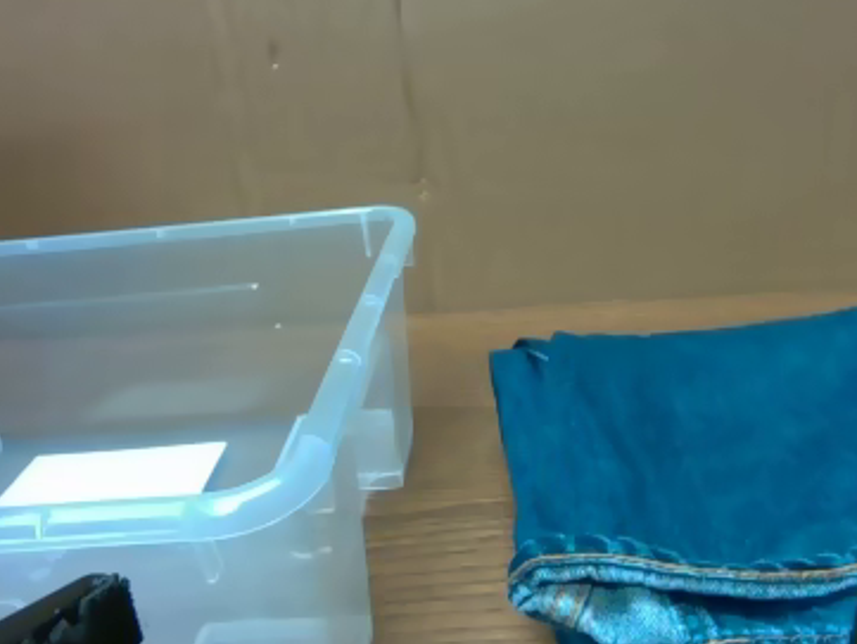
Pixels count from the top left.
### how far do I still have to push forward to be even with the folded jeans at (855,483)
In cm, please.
Looks like 18 cm.

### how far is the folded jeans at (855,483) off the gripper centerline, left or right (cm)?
About 14 cm right, I think.

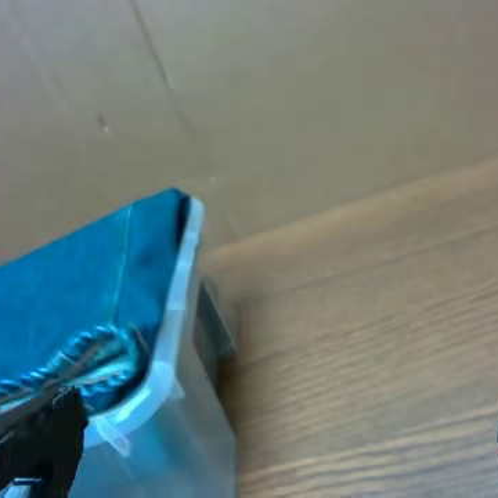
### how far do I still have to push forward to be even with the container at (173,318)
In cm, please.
Looks like 16 cm.

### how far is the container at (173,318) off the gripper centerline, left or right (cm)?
About 7 cm left, I think.

